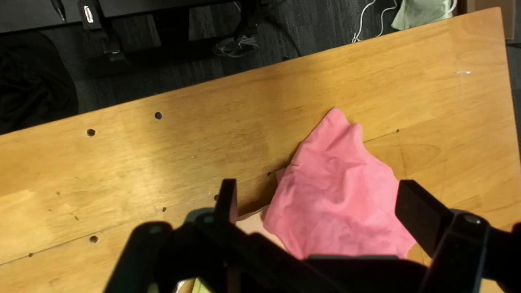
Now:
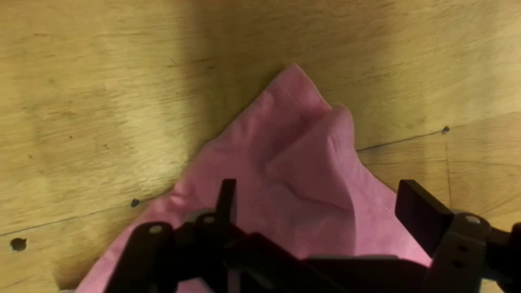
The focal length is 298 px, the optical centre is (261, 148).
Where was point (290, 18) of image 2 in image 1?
[331, 88]
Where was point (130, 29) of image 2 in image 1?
[269, 97]
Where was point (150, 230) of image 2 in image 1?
on the gripper
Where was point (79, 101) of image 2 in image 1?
[248, 128]
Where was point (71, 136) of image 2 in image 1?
[243, 144]
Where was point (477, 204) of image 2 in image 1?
[415, 164]
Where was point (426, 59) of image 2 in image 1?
[386, 101]
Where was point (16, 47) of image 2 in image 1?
[224, 107]
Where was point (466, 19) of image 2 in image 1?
[400, 84]
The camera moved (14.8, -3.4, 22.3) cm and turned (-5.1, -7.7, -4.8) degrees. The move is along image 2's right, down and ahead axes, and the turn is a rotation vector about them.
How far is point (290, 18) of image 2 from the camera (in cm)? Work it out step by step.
Match in image 1: (331, 88)
Lens distortion: small
Without the rotation = (331, 88) rotated by (5.1, 7.7, 4.8) degrees = (383, 65)
Disparity in x = 383 − 290 = 93 px
Pixels from centre = 383 − 261 = 122 px
Depth = (focal length × move right − pixels from centre × move ahead) / disparity = (298 × 14.8 − 122 × 22.3) / 93 = (4410.4 − 2720.6) / 93 = 1689.8 / 93 = 18.2 cm
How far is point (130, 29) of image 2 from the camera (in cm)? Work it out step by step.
Match in image 1: (269, 97)
Lens distortion: small
Without the rotation = (269, 97) rotated by (5.1, 7.7, 4.8) degrees = (316, 71)
Disparity in x = 316 − 130 = 186 px
Pixels from centre = 316 − 261 = 55 px
Depth = (focal length × move right − pixels from centre × move ahead) / disparity = (298 × 14.8 − 55 × 22.3) / 186 = (4410.4 − 1226.5) / 186 = 3183.9 / 186 = 17.1 cm
